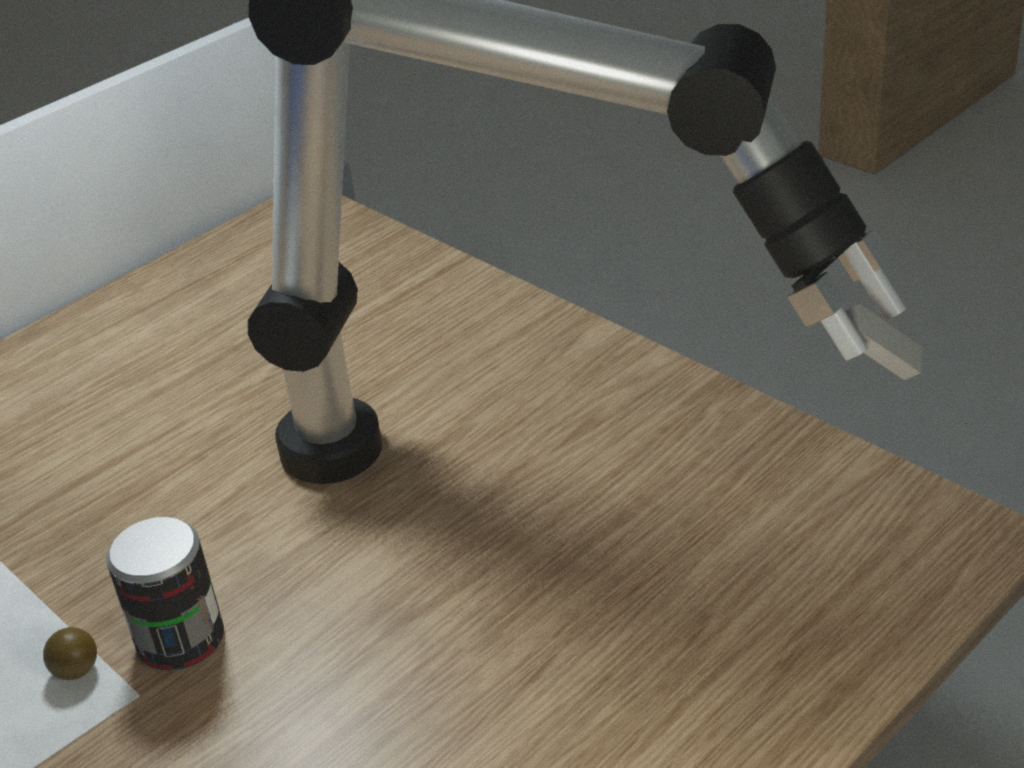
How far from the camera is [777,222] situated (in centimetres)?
114.5

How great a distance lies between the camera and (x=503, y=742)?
3.679 ft

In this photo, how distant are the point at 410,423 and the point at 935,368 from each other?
4.626 feet

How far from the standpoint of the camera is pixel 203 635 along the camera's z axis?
119.5 centimetres

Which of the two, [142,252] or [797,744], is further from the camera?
[142,252]

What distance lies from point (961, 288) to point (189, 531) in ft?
6.399

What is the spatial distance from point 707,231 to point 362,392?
1.627 m

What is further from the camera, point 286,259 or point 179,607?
point 286,259

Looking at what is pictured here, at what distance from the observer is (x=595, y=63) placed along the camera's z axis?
1121 mm

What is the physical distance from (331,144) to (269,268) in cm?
53.0

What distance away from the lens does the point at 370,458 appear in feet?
4.540

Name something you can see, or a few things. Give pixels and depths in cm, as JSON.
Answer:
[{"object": "block", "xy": [886, 343], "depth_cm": 116.9}, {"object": "ball", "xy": [70, 653], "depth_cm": 117.9}]

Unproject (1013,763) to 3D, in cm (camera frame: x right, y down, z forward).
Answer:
(65.0, 49.2, 190.3)

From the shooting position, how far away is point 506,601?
4.066 feet

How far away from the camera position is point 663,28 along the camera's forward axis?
3779 mm

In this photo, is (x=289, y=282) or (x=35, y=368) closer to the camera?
(x=289, y=282)

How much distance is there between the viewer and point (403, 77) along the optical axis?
366.8cm

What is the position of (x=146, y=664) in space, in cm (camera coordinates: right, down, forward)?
(-30.0, 23.1, 120.7)
